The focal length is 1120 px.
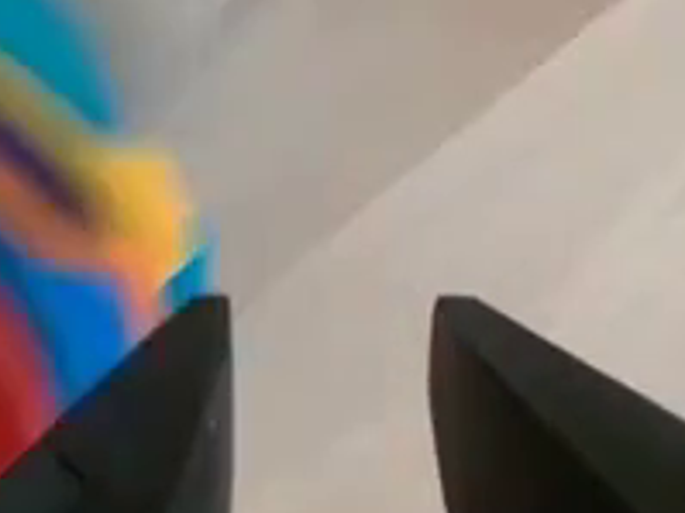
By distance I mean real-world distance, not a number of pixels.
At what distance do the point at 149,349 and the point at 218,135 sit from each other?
106mm

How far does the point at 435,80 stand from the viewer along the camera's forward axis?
7.77 inches

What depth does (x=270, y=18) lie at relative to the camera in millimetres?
185

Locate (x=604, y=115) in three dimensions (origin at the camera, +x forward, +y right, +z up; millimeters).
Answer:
(209, 47, 26)

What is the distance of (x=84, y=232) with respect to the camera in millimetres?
125

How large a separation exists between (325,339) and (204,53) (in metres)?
0.064

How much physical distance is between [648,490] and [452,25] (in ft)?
0.433

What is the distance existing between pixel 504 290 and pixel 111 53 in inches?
3.53

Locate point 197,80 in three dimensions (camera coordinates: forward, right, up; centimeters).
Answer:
(18.7, -2.5, 3.0)

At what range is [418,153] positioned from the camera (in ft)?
0.668

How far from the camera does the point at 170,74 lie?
7.31 inches

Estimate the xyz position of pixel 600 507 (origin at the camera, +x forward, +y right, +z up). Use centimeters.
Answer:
(7.4, 1.6, -1.6)

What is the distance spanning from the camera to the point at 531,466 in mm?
85

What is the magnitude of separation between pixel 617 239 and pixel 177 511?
16.5 cm

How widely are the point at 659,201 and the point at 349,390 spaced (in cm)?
7.0

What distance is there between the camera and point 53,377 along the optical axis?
122 mm

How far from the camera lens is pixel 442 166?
0.206m

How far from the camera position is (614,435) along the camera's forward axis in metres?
0.080
